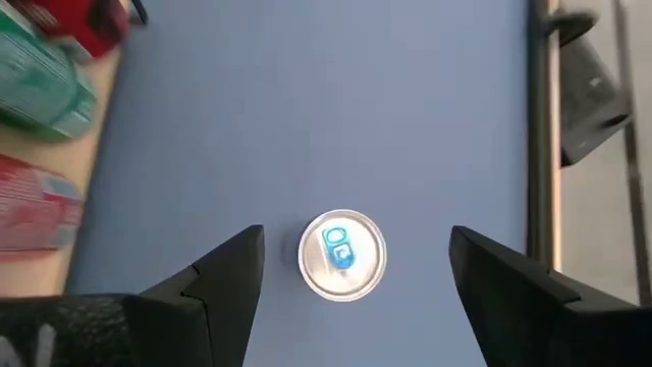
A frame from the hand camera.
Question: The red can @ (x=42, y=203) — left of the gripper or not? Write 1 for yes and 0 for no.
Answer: 1

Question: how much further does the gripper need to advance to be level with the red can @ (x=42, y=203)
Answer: 8 cm.

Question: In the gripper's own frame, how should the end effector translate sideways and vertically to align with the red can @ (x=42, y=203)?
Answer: Left: 18 cm, then down: 2 cm.

